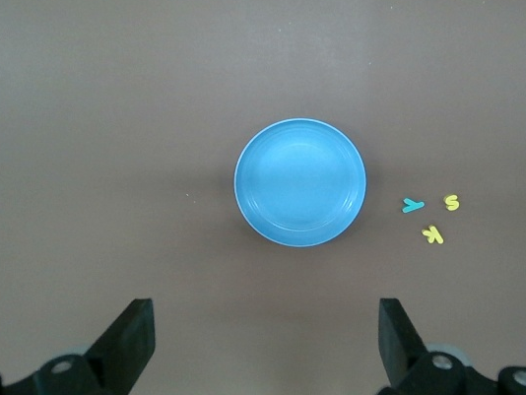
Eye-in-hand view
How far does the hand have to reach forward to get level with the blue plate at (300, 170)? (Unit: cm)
approximately 42.9 centimetres
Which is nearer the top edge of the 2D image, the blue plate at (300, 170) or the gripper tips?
the blue plate at (300, 170)
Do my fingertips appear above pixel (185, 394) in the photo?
yes
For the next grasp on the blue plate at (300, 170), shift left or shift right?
right
